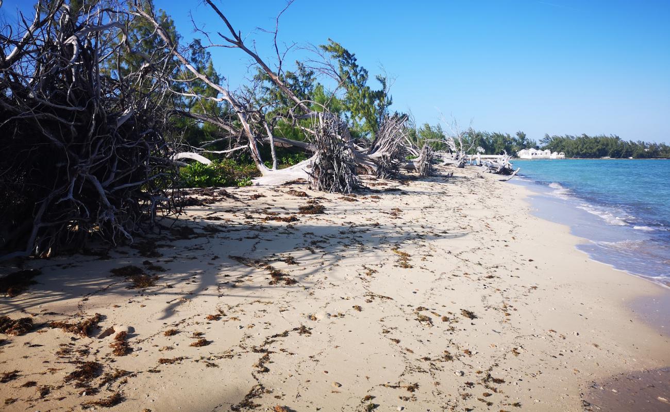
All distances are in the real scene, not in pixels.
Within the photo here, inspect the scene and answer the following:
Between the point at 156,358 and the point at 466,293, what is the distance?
8.95 feet

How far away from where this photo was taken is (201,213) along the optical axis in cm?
593

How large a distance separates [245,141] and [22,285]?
1160 cm

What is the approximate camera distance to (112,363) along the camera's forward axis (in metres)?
2.23

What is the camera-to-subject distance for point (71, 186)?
338 cm

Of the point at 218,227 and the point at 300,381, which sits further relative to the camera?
the point at 218,227

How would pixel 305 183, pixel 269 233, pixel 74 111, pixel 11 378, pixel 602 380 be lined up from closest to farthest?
1. pixel 11 378
2. pixel 602 380
3. pixel 74 111
4. pixel 269 233
5. pixel 305 183

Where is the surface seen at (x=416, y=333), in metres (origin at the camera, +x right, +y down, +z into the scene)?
(0.60, 0.95, 2.93)

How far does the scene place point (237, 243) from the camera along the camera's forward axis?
4.63m

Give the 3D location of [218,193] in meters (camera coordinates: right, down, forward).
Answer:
(-2.30, -0.25, 7.81)

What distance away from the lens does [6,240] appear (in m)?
3.41

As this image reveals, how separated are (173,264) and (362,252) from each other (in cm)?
211

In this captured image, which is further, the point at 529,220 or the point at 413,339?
the point at 529,220

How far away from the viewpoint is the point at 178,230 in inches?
191

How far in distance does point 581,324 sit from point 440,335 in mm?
1424

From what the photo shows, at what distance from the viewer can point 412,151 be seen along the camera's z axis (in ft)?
61.0

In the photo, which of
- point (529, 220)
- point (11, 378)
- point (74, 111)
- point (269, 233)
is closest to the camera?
point (11, 378)

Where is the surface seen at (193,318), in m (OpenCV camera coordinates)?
(-1.01, 0.80, 2.82)

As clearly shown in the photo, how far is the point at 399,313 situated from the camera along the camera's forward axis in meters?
3.23

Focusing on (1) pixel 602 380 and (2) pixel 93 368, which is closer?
(2) pixel 93 368

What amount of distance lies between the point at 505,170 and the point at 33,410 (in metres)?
25.5

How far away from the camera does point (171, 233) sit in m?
4.72

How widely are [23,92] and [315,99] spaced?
2028 cm
